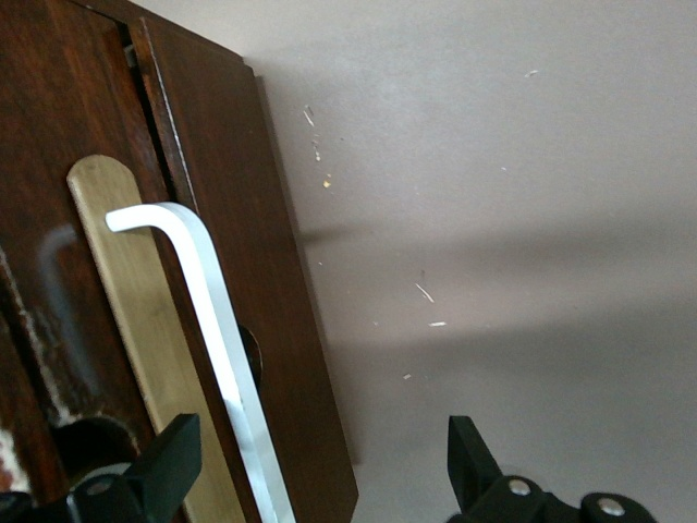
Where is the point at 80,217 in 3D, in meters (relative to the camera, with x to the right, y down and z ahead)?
(-0.093, -0.017, 0.143)

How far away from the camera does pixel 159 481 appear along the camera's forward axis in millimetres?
120

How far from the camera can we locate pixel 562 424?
29.2 centimetres

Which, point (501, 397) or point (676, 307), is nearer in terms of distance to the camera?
point (676, 307)

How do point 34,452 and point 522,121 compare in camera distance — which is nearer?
point 34,452

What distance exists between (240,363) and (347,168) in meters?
0.165

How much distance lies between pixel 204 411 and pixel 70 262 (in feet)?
0.249

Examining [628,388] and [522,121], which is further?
[628,388]

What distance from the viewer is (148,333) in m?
0.155

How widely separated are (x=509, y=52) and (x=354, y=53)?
0.093 meters

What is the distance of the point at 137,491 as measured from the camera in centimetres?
11.4

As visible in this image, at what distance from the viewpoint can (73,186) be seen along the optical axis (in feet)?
0.462

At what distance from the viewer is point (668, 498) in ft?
0.940

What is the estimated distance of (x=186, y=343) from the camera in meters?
0.172

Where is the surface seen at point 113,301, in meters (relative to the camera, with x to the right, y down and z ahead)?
(-0.083, 0.012, 0.146)

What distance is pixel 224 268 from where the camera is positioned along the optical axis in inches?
8.17

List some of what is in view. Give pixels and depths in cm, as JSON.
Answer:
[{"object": "brass plate", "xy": [132, 293], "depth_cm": 15.2}, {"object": "handle", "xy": [208, 293], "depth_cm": 14.9}]

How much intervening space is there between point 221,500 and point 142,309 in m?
0.082
